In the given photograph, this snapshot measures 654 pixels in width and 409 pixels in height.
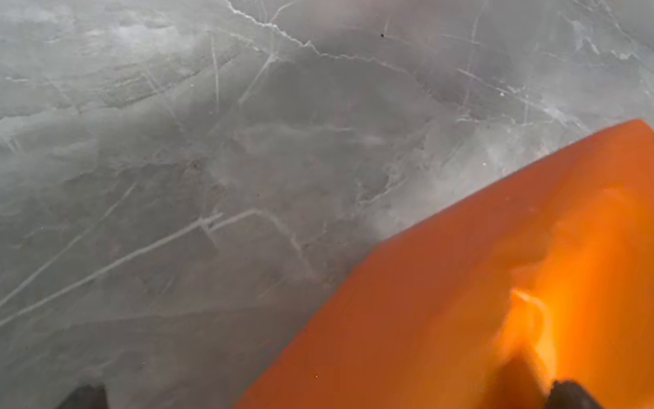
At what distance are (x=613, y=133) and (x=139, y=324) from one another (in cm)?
15.8

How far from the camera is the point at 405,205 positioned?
0.258 metres

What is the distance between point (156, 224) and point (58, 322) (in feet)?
0.138

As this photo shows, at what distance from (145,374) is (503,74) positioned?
23.1 centimetres

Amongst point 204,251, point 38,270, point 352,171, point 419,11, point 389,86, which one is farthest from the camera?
point 419,11

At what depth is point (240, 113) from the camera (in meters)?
0.231

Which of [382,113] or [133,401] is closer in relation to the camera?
[133,401]

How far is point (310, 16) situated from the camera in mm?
258

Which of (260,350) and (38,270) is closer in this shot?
(38,270)

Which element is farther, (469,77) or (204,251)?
(469,77)

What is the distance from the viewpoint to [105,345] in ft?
0.633

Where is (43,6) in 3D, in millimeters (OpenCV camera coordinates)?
(-110, -72, 204)

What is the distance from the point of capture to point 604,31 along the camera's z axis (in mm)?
364

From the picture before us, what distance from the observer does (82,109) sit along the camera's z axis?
20.4cm

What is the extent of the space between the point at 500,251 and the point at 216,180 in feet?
0.429

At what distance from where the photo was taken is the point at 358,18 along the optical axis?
272 millimetres

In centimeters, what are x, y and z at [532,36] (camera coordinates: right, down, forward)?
(12.7, -9.8, 32.9)

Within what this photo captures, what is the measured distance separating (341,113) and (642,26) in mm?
273

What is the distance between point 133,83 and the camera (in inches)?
8.43

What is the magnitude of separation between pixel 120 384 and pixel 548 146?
0.241m

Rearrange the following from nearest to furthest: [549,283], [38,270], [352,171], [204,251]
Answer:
[549,283] → [38,270] → [204,251] → [352,171]

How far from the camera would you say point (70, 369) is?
0.187 metres

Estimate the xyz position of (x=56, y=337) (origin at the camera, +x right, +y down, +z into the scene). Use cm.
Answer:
(-8.7, 3.8, 18.7)
